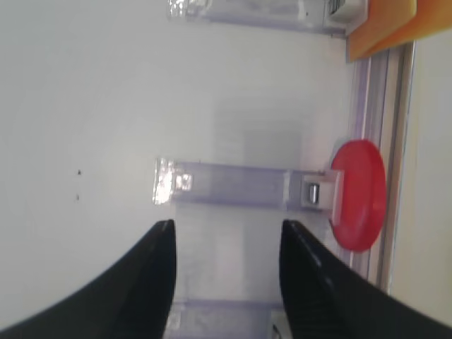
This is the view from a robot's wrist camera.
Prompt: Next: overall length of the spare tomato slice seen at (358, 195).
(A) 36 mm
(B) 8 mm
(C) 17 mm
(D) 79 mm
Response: (D)

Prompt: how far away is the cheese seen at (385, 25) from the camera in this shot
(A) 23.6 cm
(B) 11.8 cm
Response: (A)

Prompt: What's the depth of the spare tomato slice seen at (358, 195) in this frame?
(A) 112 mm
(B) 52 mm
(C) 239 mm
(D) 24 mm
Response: (C)

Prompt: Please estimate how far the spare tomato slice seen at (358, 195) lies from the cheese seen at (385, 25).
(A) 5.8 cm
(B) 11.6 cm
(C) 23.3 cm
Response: (B)

